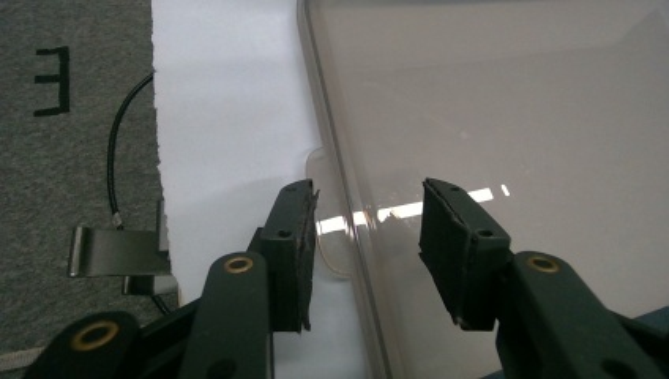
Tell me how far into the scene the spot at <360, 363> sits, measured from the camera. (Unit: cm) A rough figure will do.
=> 11
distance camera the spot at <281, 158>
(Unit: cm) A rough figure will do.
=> 12
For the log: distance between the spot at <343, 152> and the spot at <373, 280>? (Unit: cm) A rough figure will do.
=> 5
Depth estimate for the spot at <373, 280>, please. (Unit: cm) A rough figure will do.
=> 10
